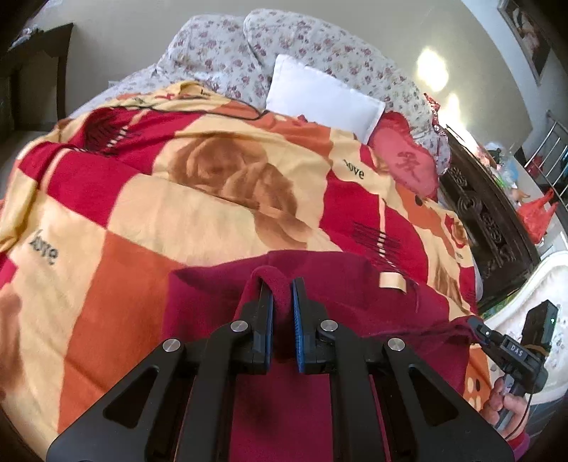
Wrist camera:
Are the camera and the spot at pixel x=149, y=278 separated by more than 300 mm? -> no
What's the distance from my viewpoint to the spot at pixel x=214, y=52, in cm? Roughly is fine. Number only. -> 51
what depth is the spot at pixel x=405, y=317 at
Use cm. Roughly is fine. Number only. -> 21
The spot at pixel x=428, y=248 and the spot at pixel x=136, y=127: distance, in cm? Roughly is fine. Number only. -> 61
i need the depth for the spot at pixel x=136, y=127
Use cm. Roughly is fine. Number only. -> 26
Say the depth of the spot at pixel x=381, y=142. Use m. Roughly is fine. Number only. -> 0.69
